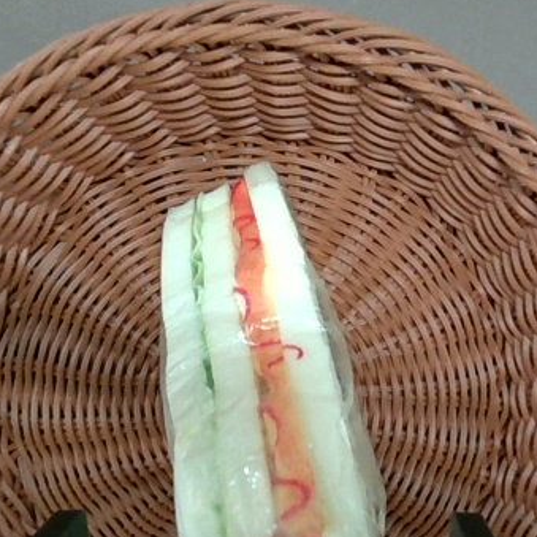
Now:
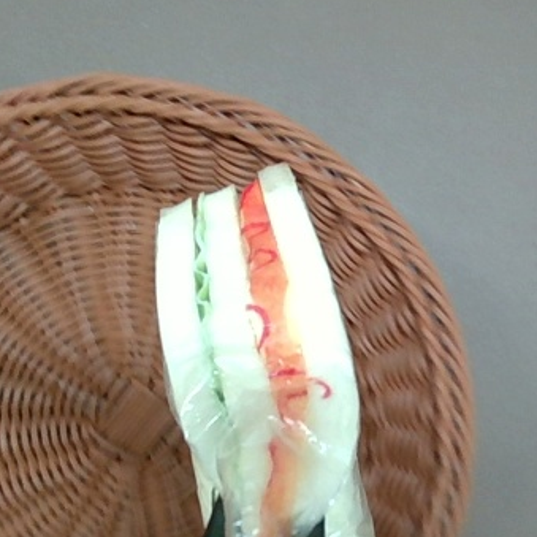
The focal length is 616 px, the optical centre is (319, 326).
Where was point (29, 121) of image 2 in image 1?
[151, 53]
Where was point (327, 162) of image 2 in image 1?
[499, 113]
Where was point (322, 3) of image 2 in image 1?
out of view
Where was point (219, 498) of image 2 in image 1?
moved
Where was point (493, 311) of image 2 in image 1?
out of view
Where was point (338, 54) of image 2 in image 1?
out of view
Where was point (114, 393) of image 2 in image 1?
hidden
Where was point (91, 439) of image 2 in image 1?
hidden
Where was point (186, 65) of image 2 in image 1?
out of view
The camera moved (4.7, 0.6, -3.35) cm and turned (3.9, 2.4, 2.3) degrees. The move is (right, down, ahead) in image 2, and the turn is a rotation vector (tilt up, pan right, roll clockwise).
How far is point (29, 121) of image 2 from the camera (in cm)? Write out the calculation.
Same point in image 1: (151, 53)
Lens distortion: small
Corrected for the turn = (151, 53) rotated by (-3.9, -2.4, -2.3) degrees = (118, 106)
Disparity in x = 118 - 29 = 89 px
Pixels from centre = 118 - 319 = -201 px
Depth = (focal length * move right - pixels from centre * move ahead) / disparity = (616 * 4.7 - (-201) * (-3.35)) / 89 = (2895.2 - 673.35) / 89 = 2221.85 / 89 = 25.0 cm
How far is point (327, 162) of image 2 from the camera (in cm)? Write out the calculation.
Same point in image 1: (499, 113)
Lens distortion: small
Corrected for the turn = (499, 113) rotated by (-3.9, -2.4, -2.3) degrees = (460, 155)
Disparity in x = 460 - 327 = 133 px
Pixels from centre = 460 - 319 = 141 px
Depth = (focal length * move right - pixels from centre * move ahead) / disparity = (616 * 4.7 - 141 * (-3.35)) / 133 = (2895.2 - (-472.35)) / 133 = 3367.55 / 133 = 25.3 cm
